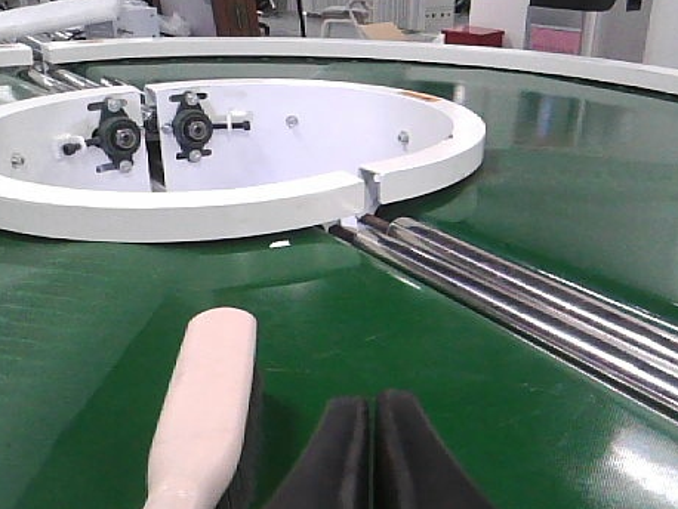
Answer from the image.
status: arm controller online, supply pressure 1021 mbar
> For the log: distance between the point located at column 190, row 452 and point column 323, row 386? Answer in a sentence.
My estimate is 16.0 centimeters.
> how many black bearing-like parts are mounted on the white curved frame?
there are two of them.
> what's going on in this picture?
a dark gripper is over a shiny green surface next to a pale rounded object, with a curved white frame and metal rods behind them.
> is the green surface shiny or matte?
shiny, with reflections
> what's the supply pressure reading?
1021 mbar
